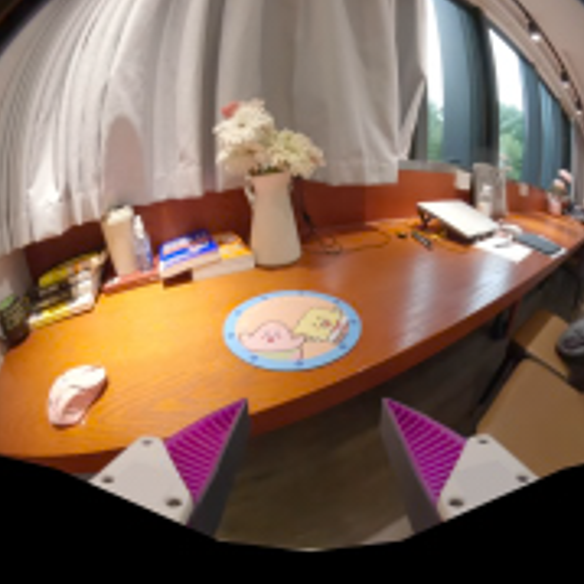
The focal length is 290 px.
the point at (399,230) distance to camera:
93 centimeters.
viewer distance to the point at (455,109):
115 centimeters.
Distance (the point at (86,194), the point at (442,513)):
70 centimeters.
